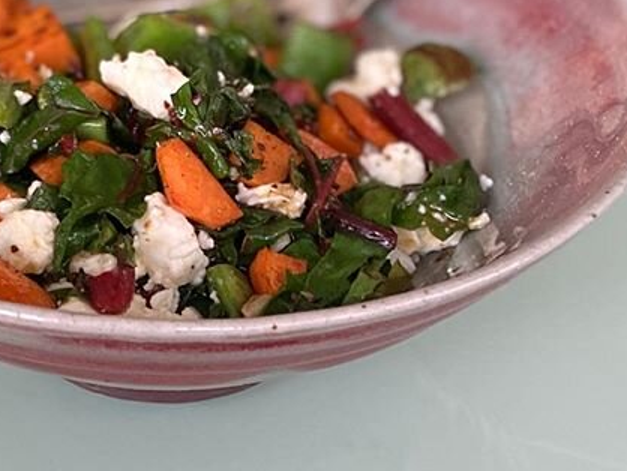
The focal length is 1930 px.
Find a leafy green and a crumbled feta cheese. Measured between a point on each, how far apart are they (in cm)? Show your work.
Leafy green: at (441, 201), depth ≈ 54.0 cm
Crumbled feta cheese: at (143, 81), depth ≈ 53.2 cm
Offset across the image ≈ 9.0 cm
Depth offset = 54.0 − 53.2 = 0.8 cm
Distance = √(offset across the image² + depth offset²) = √(9.0² + 0.8²) = 9.0 cm
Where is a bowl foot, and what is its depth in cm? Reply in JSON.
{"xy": [162, 393], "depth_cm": 50.4}
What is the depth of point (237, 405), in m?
0.518
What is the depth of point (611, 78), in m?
0.557
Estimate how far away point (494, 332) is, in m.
0.543
